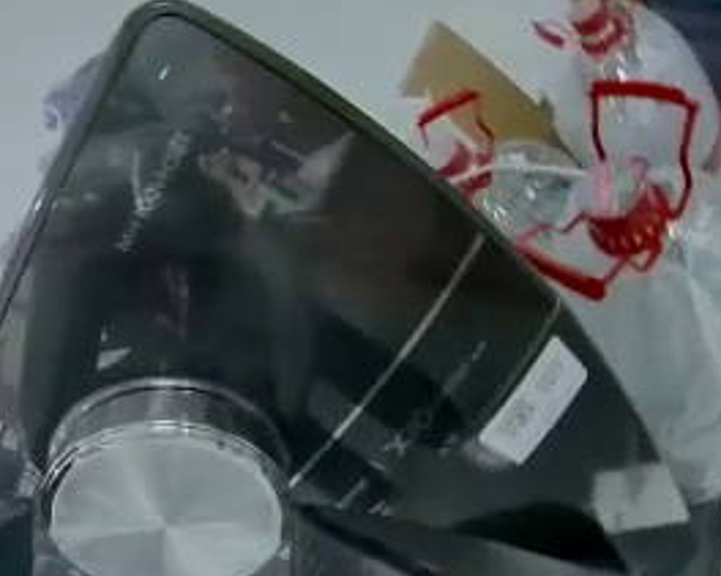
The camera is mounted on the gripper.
Prompt: How far is the round silver dial located at (x=159, y=514) from me, looking through this camera? (Unit: centimeters) A rough figure will do. Number only.
Response: 8

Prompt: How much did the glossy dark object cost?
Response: The photo doesn't show its price, so I can't tell.

Prompt: Is point (x=116, y=301) less than 3.5 centimeters from the camera? (Y/N)
Response: N.

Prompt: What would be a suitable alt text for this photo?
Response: A glossy dark panel with a round metallic part, beside clear and white items with red fittings.

Prompt: Estimate the distance between the camera and point (x=222, y=206). (Unit: centimeters) A rough figure will do. Number only.
Response: 9

Prompt: What's the depth to point (x=58, y=69)? (Unit: centimeters) A rough figure will do. Number only.
Response: 55

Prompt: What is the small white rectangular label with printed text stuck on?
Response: The glossy dark panel

